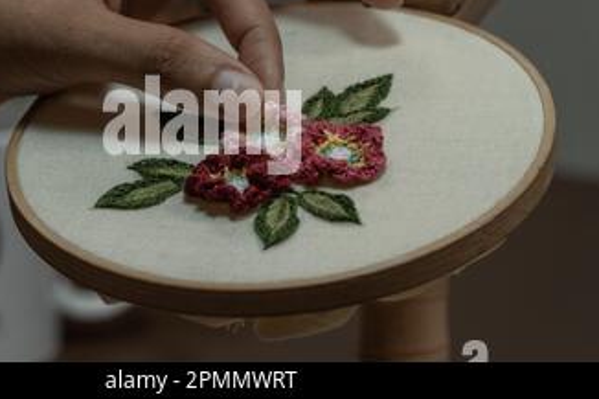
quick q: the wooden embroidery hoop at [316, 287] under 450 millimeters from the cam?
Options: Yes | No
No
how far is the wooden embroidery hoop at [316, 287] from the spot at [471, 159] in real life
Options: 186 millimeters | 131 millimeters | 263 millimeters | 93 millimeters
93 millimeters
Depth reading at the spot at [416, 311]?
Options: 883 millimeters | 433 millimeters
883 millimeters
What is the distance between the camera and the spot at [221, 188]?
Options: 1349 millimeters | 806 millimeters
806 millimeters
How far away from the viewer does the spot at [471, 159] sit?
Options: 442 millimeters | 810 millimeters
810 millimeters
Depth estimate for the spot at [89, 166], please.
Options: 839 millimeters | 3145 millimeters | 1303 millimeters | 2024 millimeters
839 millimeters
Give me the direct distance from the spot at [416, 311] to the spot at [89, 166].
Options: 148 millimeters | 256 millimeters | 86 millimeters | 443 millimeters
148 millimeters
